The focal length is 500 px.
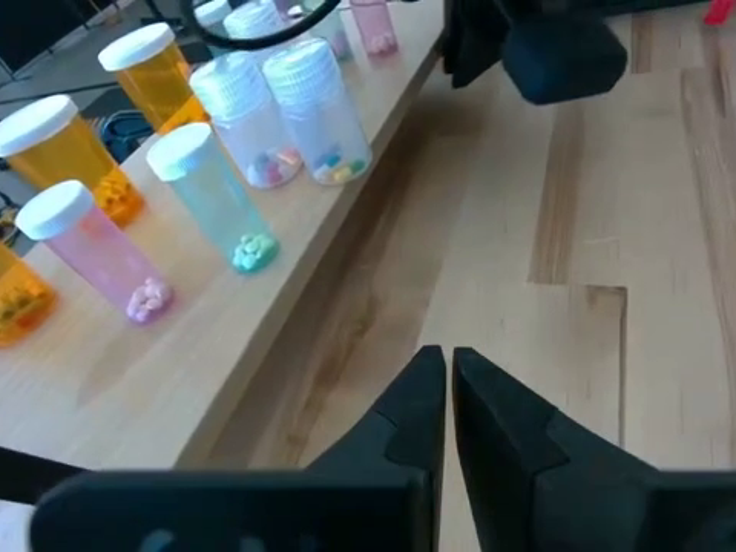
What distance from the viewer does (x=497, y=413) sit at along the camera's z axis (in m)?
0.071

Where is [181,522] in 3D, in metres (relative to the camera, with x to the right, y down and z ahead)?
(-0.013, 0.018, 0.036)

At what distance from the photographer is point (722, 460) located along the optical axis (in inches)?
6.00

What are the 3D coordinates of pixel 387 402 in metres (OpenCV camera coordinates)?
(0.003, 0.020, 0.076)

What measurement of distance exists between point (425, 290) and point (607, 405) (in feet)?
0.329

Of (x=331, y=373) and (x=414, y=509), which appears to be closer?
(x=414, y=509)

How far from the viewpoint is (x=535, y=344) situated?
0.205 m

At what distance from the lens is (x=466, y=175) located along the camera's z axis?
29.8 centimetres

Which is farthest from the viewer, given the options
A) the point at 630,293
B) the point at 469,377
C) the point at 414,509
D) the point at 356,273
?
the point at 356,273

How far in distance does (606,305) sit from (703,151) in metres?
0.116

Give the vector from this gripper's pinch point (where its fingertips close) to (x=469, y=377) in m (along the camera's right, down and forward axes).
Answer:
(0.000, -0.002, -0.023)

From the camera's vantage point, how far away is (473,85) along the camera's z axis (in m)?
0.369

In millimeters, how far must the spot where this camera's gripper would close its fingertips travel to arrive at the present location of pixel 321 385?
130

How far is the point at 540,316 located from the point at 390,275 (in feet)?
0.270

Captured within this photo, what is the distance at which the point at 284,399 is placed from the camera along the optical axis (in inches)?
9.07

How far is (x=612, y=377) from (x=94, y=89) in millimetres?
3822

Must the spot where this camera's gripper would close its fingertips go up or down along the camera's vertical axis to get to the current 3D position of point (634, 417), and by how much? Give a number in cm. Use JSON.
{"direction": "down", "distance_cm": 3.1}

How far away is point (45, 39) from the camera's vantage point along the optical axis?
4046mm

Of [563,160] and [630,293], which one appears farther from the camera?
[563,160]

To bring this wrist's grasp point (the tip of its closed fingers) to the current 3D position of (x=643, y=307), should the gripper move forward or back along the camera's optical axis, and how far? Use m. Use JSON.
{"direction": "forward", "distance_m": 0.091}

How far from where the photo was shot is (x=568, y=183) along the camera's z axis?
0.264 metres

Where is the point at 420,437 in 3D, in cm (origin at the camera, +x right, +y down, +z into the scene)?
(0.7, 2.1, 6.5)

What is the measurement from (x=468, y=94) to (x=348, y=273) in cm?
18.0

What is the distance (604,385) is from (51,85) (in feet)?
14.276

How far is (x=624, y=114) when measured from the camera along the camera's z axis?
0.945 ft

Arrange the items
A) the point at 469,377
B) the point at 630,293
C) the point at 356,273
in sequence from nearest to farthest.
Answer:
the point at 469,377, the point at 630,293, the point at 356,273

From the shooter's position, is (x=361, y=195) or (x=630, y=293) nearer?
(x=630, y=293)
